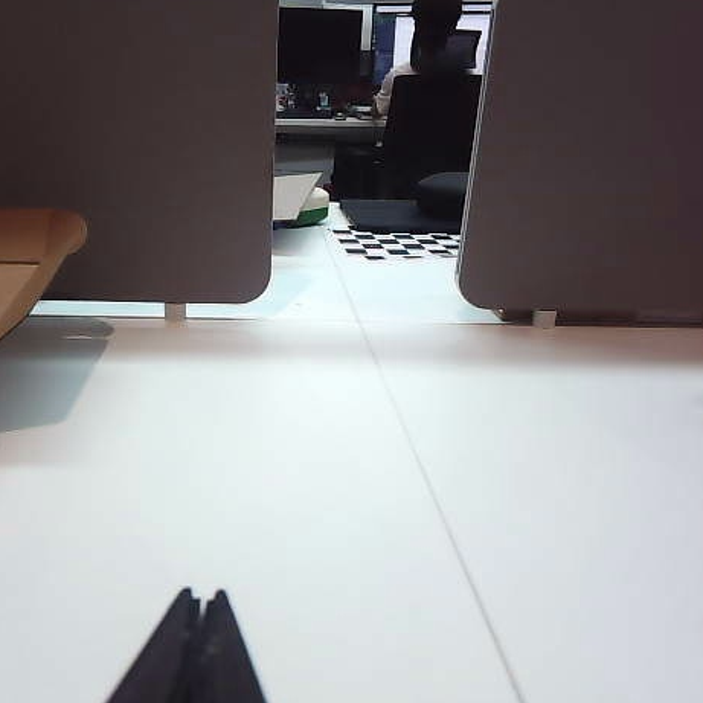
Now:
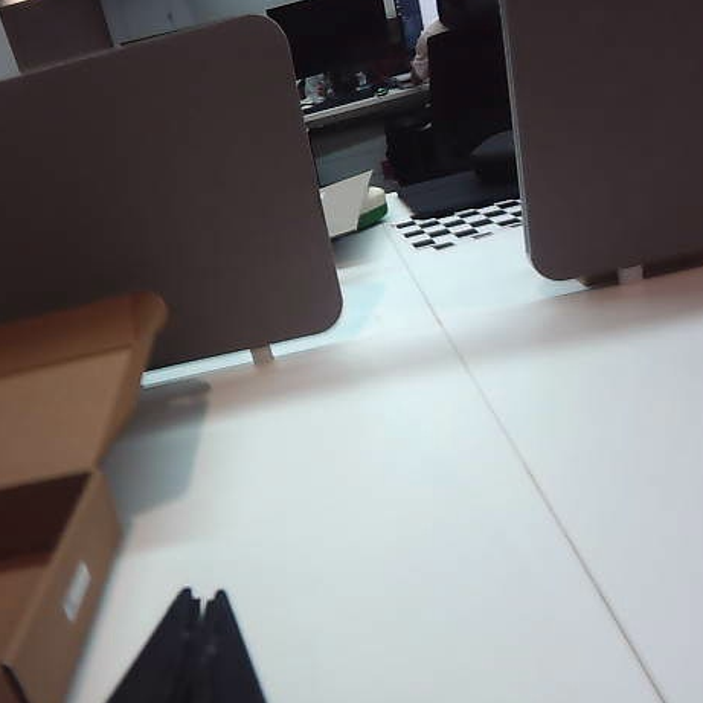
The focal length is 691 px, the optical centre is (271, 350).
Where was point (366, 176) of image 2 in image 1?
[315, 177]
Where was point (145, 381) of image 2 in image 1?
[43, 308]
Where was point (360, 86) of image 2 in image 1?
[321, 106]
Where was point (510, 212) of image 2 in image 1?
[442, 244]
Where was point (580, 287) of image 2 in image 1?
[495, 320]
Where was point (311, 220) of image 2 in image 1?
[260, 185]
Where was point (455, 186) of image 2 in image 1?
[394, 210]
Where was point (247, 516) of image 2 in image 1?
[126, 456]
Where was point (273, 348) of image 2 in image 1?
[188, 308]
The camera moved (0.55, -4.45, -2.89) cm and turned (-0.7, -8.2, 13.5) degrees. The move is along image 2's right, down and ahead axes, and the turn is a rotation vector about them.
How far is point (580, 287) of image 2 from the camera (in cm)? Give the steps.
Match in image 1: (495, 320)
Lens distortion: small
With the camera's turn undone = (495, 320) rotated by (0.7, 8.2, -13.5) degrees = (594, 243)
Parallax in y = 243 - 287 = -44 px
Pixels from centre = 243 - 350 = -107 px
Depth = (focal length * move down - pixels from centre * move ahead) / parallax = (691 * (-4.45) - (-107) * (-2.89)) / (-44) = (-3074.95 - 309.23) / (-44) = -3384.18 / (-44) = 76.9 cm
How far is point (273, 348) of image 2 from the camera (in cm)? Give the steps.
Match in image 1: (188, 308)
Lens distortion: small
With the camera's turn undone = (188, 308) rotated by (0.7, 8.2, -13.5) degrees = (278, 309)
Parallax in y = 309 - 348 = -39 px
Pixels from centre = 309 - 350 = -41 px
Depth = (focal length * move down - pixels from centre * move ahead) / parallax = (691 * (-4.45) - (-41) * (-2.89)) / (-39) = (-3074.95 - 118.49) / (-39) = -3193.44 / (-39) = 81.9 cm
